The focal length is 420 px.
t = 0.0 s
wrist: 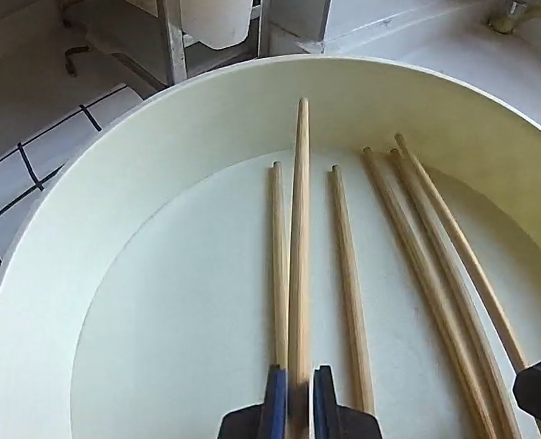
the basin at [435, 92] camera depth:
0.197 m
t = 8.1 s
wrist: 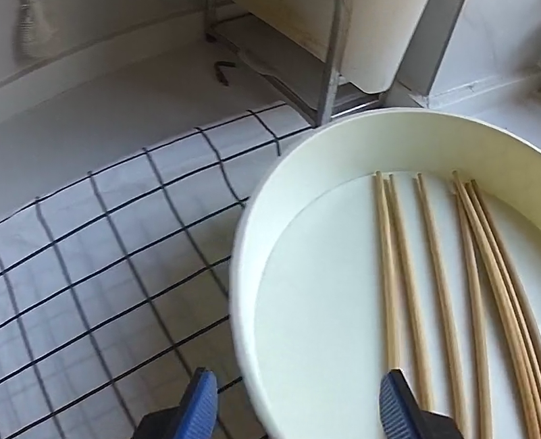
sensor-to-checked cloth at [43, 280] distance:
0.271 m
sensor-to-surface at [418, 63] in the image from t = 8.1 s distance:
0.348 m
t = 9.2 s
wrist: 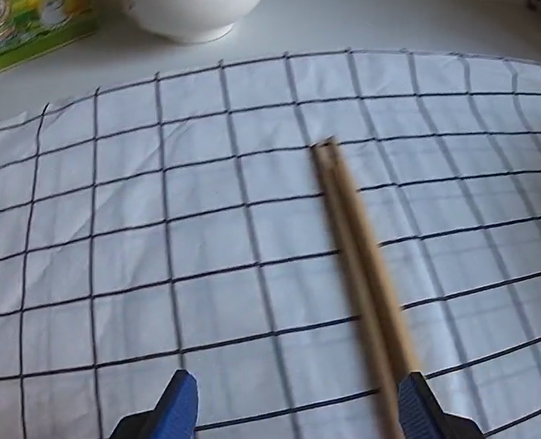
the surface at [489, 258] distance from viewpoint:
0.224 m
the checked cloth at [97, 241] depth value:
0.231 m
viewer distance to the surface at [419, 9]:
0.397 m
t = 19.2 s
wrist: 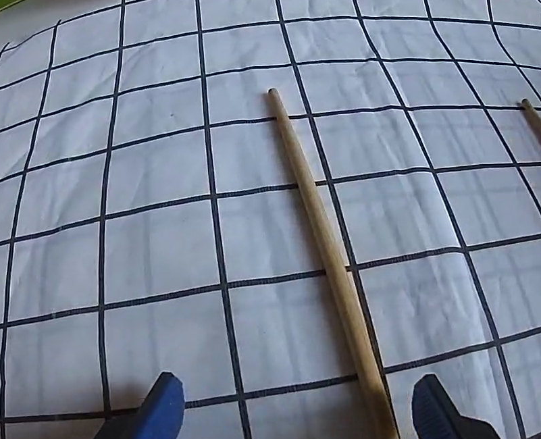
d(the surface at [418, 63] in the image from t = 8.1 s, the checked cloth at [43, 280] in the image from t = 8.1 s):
0.363 m
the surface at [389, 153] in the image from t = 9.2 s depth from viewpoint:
0.267 m
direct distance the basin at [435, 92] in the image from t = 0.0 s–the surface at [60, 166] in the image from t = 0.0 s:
0.209 m
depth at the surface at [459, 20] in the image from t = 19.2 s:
0.230 m
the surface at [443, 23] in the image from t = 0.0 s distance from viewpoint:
0.346 m
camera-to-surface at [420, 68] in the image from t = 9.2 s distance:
0.292 m
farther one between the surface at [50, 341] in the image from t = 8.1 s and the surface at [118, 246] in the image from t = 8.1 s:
The surface at [118, 246] in the image from t = 8.1 s
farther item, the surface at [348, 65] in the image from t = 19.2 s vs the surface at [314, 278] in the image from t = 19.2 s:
The surface at [348, 65] in the image from t = 19.2 s
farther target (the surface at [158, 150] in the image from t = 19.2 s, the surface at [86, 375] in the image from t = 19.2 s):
The surface at [158, 150] in the image from t = 19.2 s
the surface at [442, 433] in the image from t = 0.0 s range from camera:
0.149 m
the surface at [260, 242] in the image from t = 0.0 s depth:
0.196 m
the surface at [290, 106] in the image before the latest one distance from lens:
0.284 m
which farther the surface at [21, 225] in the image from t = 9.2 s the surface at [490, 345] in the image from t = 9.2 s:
The surface at [21, 225] in the image from t = 9.2 s
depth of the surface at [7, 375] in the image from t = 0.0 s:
0.111 m
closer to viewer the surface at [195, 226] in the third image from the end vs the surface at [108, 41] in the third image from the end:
The surface at [195, 226] in the third image from the end
